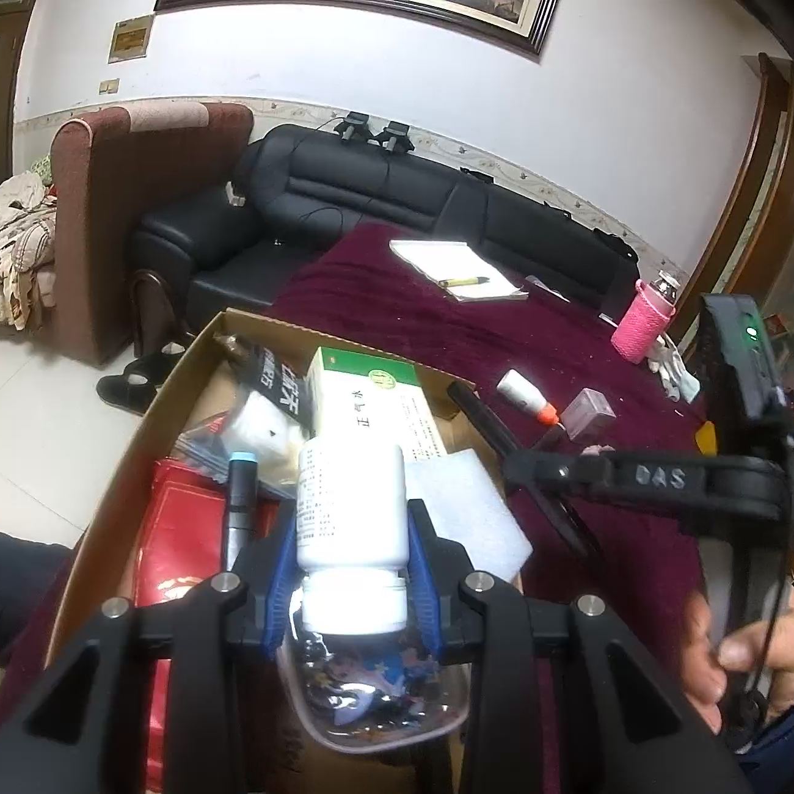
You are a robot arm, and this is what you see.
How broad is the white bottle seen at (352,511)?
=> About 3.1 cm
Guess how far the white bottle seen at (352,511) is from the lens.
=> About 10.1 cm
